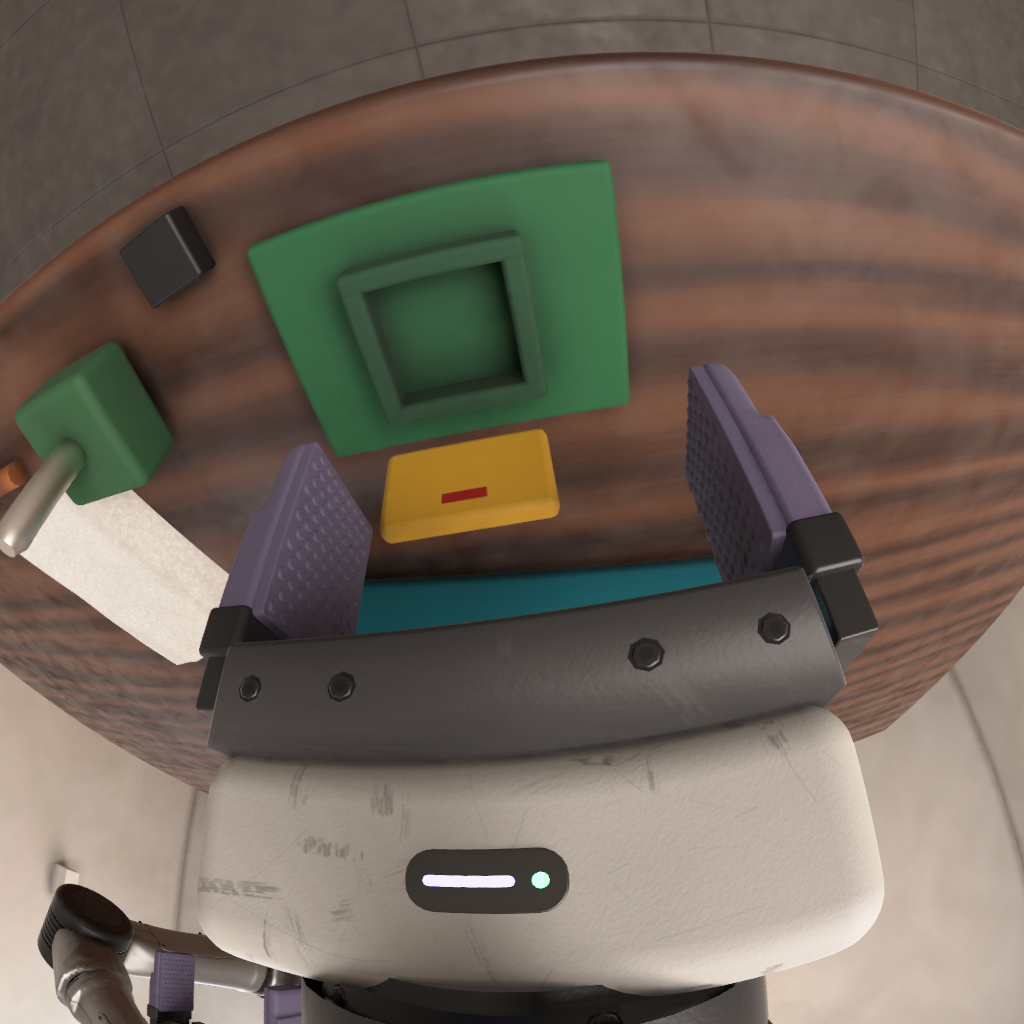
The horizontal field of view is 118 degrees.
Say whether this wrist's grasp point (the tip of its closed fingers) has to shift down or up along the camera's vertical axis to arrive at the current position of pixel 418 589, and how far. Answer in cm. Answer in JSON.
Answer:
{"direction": "down", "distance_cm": 5.8}

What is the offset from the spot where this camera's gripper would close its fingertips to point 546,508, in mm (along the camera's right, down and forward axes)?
(10, 14, 12)

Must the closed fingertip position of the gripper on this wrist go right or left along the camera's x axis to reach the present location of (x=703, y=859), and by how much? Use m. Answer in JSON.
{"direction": "right", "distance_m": 0.021}

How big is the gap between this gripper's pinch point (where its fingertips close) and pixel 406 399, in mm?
71

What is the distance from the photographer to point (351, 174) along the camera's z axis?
138 mm

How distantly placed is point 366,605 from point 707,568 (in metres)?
0.19

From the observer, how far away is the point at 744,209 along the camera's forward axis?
15.0cm

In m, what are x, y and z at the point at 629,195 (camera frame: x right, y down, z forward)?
(0.042, -0.112, 0.149)

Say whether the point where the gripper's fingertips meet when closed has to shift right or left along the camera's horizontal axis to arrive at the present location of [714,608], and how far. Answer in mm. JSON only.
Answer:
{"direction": "right", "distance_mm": 28}

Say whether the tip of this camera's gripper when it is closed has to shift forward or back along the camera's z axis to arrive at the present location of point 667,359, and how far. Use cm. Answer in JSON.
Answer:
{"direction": "forward", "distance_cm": 6.7}

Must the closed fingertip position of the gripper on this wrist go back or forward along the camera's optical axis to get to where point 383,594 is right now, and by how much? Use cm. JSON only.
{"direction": "forward", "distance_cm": 13.8}

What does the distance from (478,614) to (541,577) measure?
42 millimetres

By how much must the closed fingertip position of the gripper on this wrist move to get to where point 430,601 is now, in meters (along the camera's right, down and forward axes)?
(-0.043, 0.063, 0.134)

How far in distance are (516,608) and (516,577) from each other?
22mm

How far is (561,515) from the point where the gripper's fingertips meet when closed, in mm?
133

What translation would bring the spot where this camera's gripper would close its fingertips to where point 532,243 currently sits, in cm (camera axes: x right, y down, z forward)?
(0.7, -7.6, 2.1)

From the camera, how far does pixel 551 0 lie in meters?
0.49

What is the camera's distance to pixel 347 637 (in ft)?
0.24

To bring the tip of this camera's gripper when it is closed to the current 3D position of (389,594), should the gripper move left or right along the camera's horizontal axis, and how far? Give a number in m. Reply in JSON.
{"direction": "left", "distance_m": 0.067}

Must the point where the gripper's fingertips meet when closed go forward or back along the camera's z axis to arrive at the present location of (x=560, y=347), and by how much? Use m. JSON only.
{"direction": "forward", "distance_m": 0.049}
